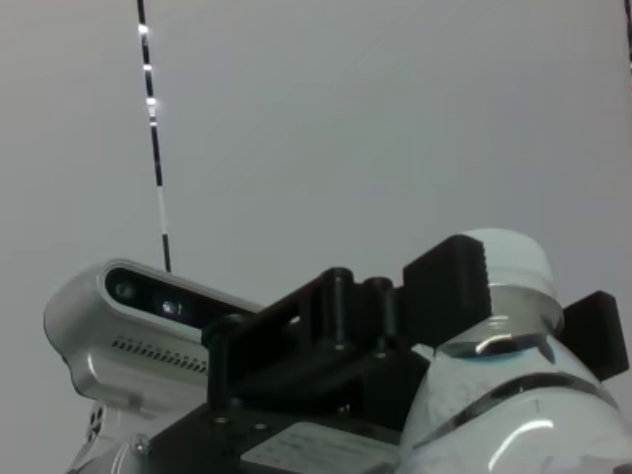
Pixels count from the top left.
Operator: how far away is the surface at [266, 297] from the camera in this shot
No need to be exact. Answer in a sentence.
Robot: The distance from the camera to the surface at [266, 297] comes out to 76 cm.
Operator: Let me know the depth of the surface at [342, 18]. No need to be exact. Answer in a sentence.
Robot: The distance from the camera to the surface at [342, 18] is 78 cm.
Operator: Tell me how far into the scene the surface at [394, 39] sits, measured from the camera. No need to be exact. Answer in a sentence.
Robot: Relative to the camera, the surface at [394, 39] sits at a depth of 79 cm.
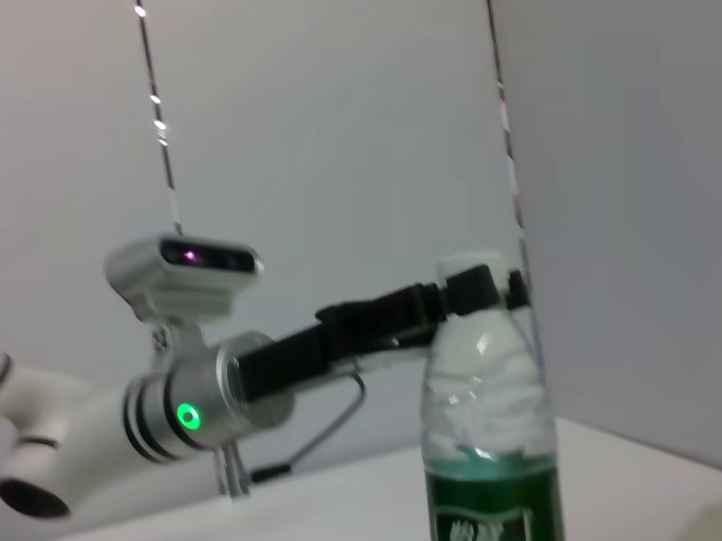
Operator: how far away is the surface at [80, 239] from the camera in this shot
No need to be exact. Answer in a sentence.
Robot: The distance from the camera to the surface at [80, 239] comes out to 75 cm.
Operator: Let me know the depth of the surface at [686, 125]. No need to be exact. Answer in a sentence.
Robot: The distance from the camera to the surface at [686, 125] is 62 cm.
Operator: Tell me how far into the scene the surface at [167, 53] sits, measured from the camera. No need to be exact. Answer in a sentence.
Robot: Relative to the camera, the surface at [167, 53] sits at a depth of 77 cm.
